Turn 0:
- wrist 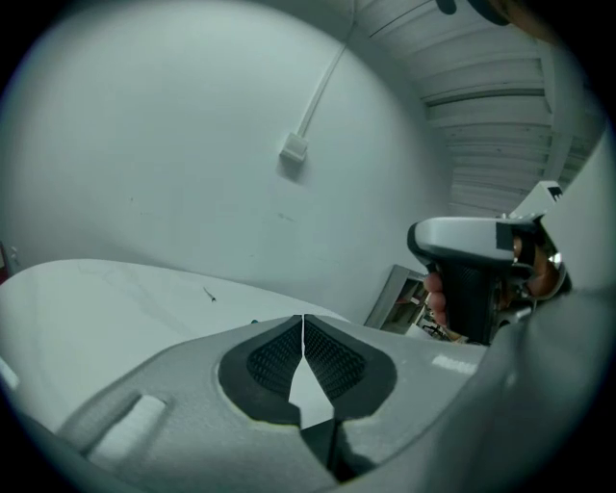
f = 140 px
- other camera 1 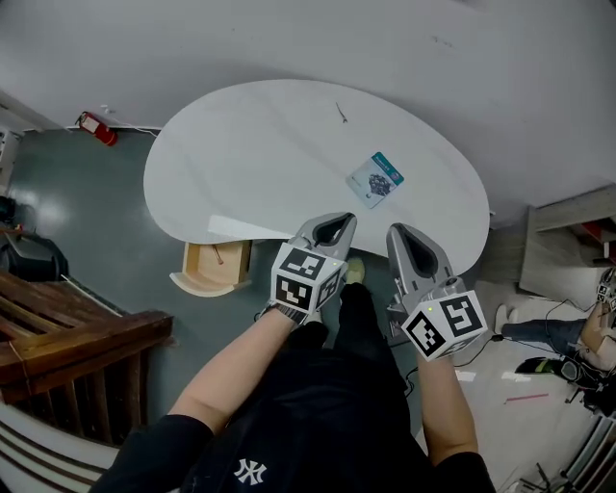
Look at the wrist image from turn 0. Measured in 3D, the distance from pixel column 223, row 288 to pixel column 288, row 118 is 72 cm.
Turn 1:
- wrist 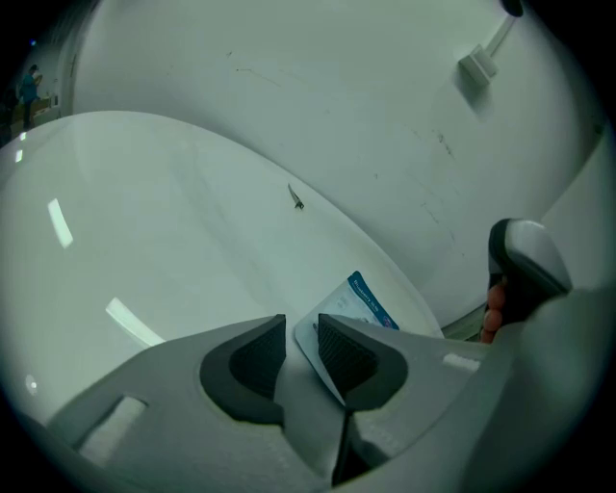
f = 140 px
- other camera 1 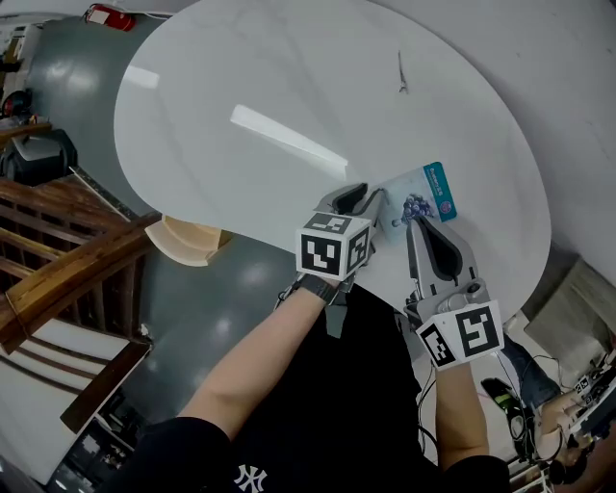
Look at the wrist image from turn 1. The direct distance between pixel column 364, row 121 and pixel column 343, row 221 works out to 24 cm.
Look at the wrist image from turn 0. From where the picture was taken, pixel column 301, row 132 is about 51 cm away.
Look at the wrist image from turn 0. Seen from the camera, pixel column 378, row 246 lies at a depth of 92 cm.
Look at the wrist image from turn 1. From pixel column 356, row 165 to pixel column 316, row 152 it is 11 cm.
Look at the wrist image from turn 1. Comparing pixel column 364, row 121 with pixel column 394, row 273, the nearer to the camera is pixel column 364, row 121.
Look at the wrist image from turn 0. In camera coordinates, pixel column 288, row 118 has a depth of 47 cm.
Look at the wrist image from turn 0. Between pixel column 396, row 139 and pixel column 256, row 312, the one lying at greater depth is pixel column 396, row 139.
